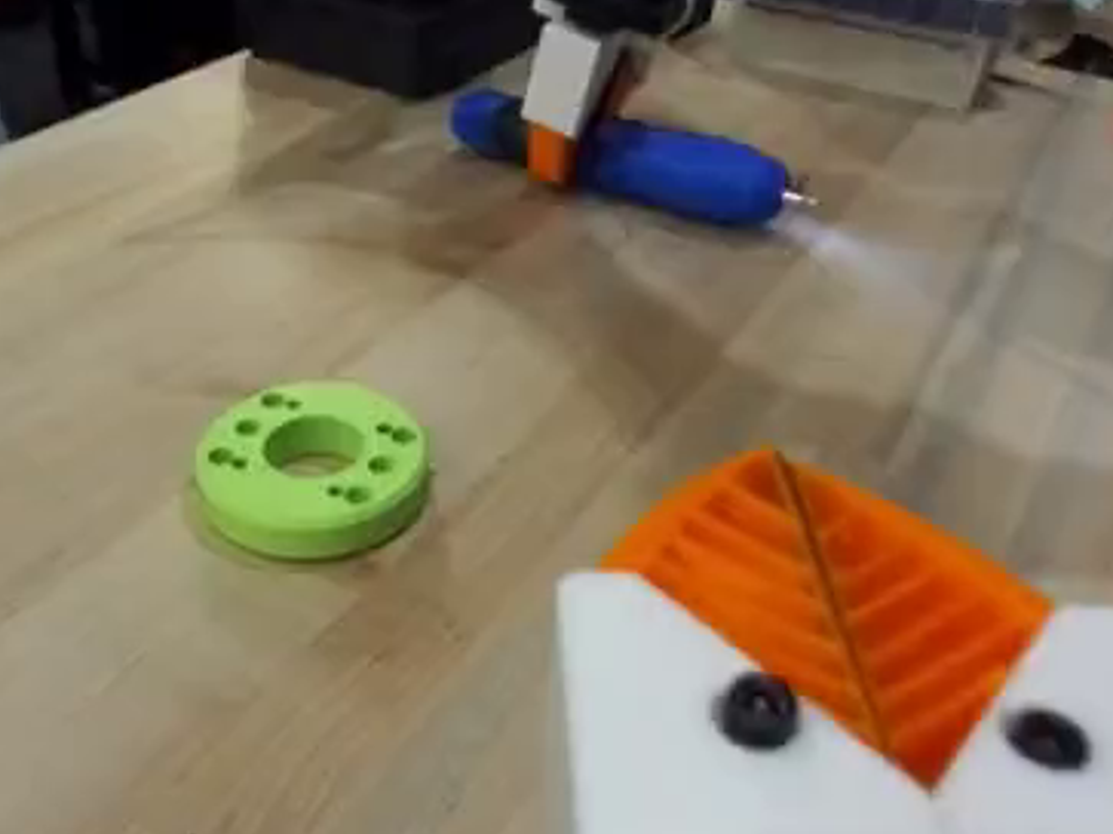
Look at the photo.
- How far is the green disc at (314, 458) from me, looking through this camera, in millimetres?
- ~452 mm
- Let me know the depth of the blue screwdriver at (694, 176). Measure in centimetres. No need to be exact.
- ~61 cm
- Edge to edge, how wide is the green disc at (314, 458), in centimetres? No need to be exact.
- ~9 cm
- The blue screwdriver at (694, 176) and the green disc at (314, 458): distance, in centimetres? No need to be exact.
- ~28 cm
